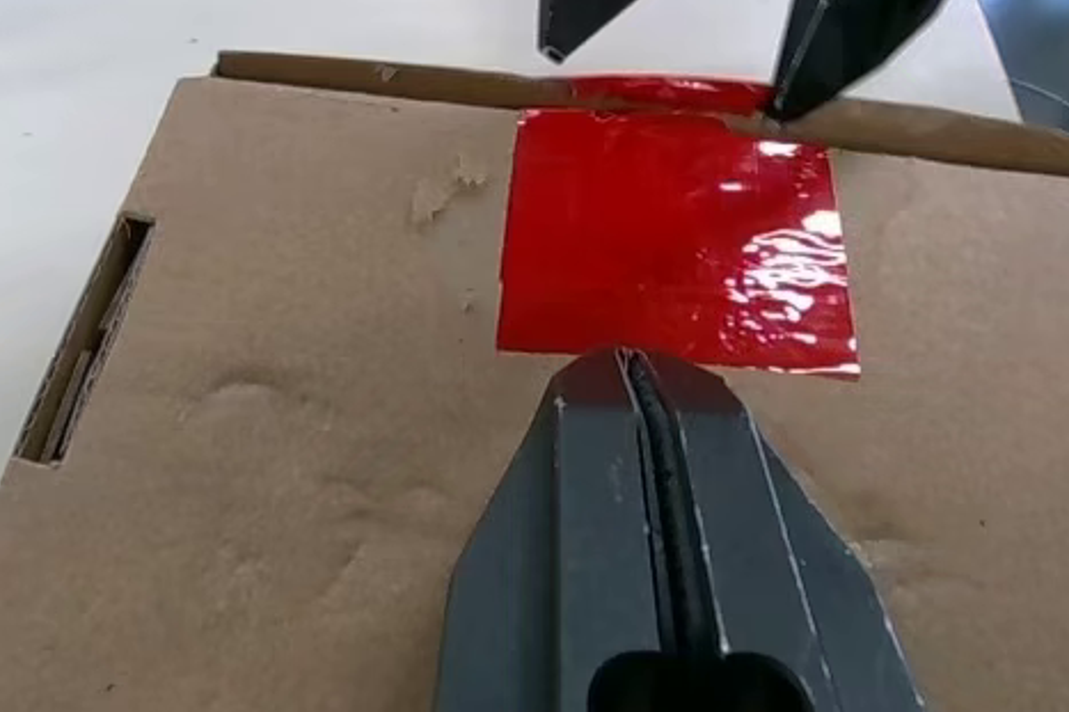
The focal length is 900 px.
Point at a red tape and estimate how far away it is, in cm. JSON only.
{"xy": [676, 234], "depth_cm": 11.9}
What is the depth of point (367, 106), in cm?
12.8
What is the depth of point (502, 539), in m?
0.068
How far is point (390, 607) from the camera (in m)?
0.088
